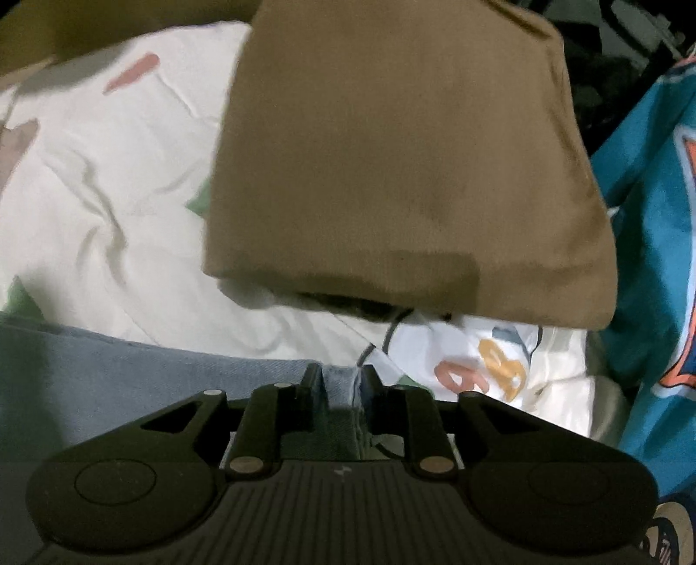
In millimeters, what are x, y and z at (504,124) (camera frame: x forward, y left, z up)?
(172, -99, 114)

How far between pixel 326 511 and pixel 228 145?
170mm

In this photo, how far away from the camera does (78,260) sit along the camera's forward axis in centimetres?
17.6

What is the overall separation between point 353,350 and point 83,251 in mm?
213

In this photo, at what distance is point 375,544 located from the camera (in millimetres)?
38

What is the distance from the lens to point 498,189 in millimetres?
171

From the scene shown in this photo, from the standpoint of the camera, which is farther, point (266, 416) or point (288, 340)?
point (288, 340)

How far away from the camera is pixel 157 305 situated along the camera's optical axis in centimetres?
18.0

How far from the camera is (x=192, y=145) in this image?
0.221 meters

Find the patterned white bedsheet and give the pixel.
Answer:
(109, 196)

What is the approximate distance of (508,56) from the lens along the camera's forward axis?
179mm

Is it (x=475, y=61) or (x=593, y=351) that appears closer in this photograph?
(x=475, y=61)

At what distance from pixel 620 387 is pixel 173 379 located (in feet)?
1.163

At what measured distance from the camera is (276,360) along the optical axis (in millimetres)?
178

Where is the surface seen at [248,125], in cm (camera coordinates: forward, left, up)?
(15.0, 5.6, 9.3)

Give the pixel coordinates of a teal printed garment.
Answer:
(653, 217)

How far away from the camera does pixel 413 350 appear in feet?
0.637

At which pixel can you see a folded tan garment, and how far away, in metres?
(405, 174), 0.163 metres

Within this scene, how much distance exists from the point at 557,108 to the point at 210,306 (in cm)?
30.2

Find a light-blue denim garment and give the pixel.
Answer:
(131, 374)
